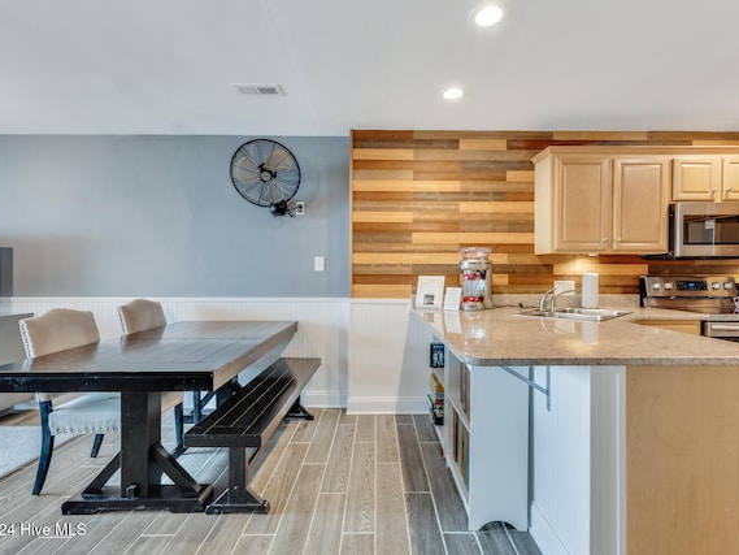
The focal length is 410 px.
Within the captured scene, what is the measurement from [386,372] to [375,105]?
1.97 m

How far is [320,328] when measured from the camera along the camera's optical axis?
11.1ft

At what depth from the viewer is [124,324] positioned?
260 centimetres

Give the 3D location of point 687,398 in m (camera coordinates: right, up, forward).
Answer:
(0.95, -0.36, 1.17)

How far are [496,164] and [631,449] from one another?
248cm

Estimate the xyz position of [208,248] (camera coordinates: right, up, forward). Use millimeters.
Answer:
(-1344, 239, 3441)

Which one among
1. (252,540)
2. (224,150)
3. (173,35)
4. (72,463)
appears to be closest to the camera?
(252,540)

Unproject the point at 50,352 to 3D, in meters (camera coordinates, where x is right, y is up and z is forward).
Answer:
(-1.54, -0.36, 2.01)

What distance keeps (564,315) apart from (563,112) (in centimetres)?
146

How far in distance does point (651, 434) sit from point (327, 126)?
9.32 ft

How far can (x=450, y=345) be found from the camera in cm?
138

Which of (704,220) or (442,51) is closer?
(442,51)

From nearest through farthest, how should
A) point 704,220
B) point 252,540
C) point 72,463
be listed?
point 252,540
point 72,463
point 704,220

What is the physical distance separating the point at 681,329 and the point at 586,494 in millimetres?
1998

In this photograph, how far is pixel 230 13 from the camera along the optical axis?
72.7 inches

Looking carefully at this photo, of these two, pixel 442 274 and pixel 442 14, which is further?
pixel 442 274

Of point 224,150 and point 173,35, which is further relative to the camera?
point 224,150

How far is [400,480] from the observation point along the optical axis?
84.4 inches

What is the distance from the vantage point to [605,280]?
126 inches

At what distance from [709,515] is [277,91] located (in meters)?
2.87

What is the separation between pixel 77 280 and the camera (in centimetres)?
346

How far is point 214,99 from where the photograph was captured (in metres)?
2.74

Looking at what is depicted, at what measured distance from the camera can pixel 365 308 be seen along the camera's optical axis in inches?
127
